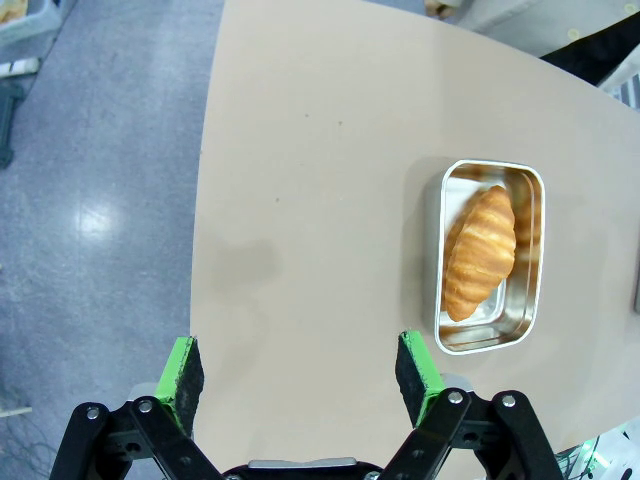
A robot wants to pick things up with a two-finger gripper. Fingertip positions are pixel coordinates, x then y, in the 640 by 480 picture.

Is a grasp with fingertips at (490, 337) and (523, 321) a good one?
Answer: No

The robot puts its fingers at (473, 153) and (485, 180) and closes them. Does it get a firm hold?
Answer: Yes

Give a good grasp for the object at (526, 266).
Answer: [[503, 185], [504, 157]]

